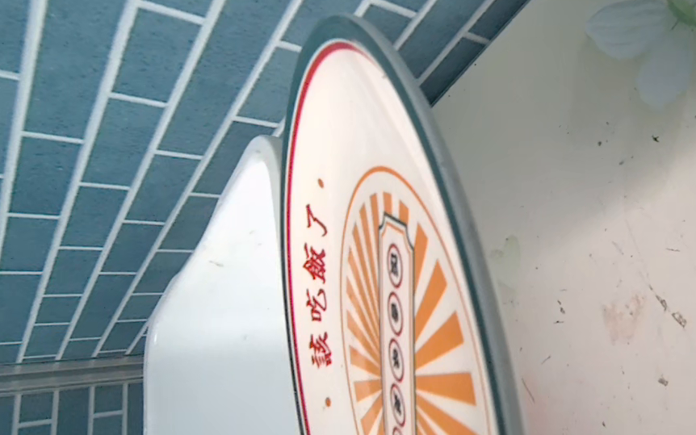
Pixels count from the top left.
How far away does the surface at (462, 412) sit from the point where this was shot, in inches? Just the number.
4.9

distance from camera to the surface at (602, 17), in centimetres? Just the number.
30.4

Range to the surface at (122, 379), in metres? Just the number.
0.997

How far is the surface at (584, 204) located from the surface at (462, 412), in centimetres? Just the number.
22.3

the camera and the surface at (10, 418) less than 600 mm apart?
No.

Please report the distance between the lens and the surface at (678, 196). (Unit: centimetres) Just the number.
25.1

